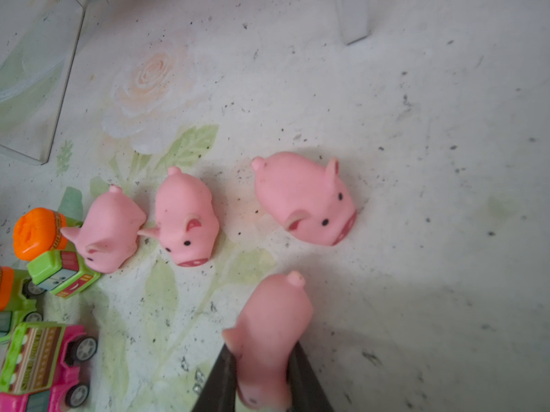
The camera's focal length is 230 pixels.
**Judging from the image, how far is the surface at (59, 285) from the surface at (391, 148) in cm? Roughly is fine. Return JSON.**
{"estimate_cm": 20}

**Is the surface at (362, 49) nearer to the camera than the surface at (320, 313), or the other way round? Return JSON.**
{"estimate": "surface at (320, 313)"}

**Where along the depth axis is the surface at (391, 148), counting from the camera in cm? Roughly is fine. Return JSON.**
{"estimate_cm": 11}

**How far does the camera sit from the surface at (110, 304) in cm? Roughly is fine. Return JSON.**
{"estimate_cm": 14}

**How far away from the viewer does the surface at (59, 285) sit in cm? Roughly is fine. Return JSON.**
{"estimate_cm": 13}

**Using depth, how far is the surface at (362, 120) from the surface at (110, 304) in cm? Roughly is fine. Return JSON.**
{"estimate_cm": 18}

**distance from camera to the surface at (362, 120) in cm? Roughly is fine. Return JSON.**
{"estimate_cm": 12}

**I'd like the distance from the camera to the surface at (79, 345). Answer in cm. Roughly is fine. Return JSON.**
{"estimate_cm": 12}

